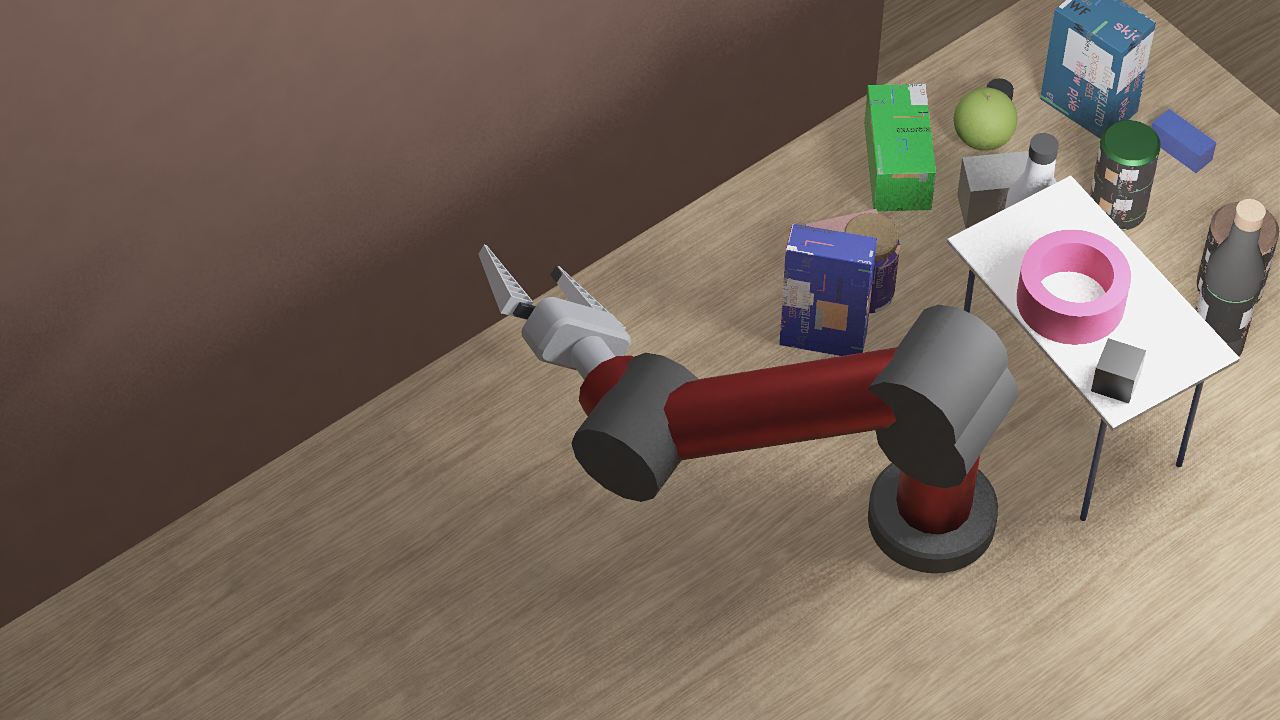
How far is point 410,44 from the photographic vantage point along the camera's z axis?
3.524m

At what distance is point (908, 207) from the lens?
3.436 m

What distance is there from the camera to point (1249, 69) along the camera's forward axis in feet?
14.545

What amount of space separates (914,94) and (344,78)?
25.67 inches

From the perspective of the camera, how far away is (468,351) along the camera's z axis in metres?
3.324

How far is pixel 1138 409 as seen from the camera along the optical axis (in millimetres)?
3018

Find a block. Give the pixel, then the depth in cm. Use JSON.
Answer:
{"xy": [1184, 141], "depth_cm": 346.2}

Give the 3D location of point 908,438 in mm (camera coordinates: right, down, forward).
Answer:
(265, 78, 3002)

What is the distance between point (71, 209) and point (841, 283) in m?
0.846

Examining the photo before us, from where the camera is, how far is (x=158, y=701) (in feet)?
10.058

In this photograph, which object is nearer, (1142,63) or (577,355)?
(577,355)

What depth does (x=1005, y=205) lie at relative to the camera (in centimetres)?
340.1

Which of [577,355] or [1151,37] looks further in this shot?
[1151,37]

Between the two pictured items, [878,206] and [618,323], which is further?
[878,206]

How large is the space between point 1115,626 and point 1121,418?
9.51 inches

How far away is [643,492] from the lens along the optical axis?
3.046 meters

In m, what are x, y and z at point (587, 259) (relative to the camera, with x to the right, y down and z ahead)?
(-0.071, -0.136, 4.103)

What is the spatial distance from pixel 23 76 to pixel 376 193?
25.17 inches
